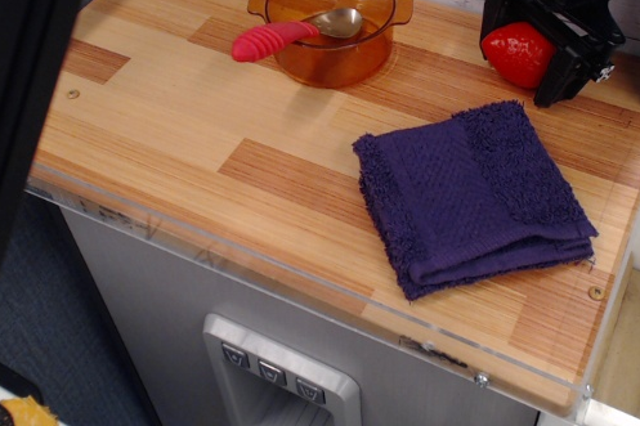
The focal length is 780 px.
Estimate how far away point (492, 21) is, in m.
0.488
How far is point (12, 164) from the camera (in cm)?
16.6
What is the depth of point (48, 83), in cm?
16.4
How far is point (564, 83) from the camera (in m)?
0.449
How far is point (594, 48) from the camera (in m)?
0.436
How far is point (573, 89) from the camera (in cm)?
47.6
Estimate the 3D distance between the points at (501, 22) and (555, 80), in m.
0.059
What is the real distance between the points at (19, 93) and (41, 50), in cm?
1.0
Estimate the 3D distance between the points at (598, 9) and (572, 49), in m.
0.029
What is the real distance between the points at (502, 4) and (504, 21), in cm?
1.6
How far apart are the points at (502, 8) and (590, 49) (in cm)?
6.8
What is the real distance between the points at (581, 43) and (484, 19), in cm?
7.3
